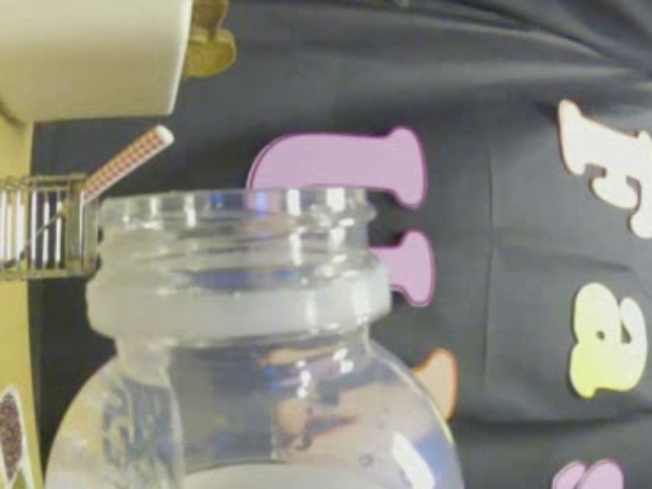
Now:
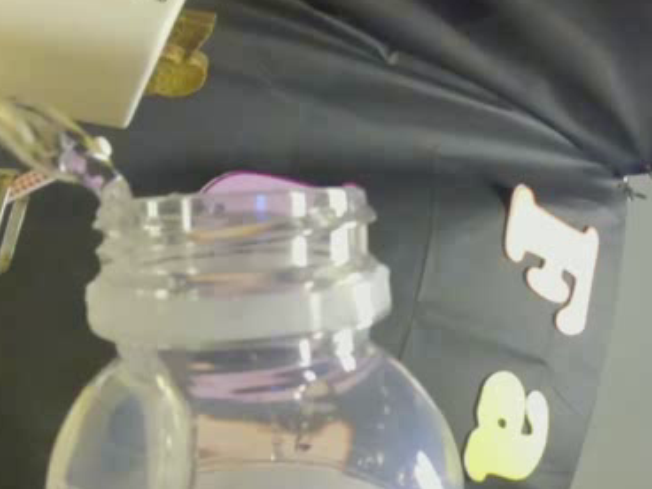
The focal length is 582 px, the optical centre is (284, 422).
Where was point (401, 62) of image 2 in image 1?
[411, 2]
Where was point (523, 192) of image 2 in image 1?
[568, 106]
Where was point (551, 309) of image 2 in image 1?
[624, 215]
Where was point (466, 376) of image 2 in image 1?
[556, 292]
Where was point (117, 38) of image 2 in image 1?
[140, 31]
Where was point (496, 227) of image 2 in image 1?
[552, 144]
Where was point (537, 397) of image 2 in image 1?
[630, 304]
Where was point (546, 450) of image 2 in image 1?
[649, 357]
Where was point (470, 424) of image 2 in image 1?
[569, 340]
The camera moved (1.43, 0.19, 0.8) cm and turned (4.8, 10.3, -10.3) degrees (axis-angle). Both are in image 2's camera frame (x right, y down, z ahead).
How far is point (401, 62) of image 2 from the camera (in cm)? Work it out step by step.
In image 1: (411, 2)
Lens distortion: too large to triangulate
Depth by eye ~ 88.7 cm
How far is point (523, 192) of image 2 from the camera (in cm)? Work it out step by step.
In image 1: (568, 106)
Lens distortion: too large to triangulate
Depth by eye ~ 112.2 cm
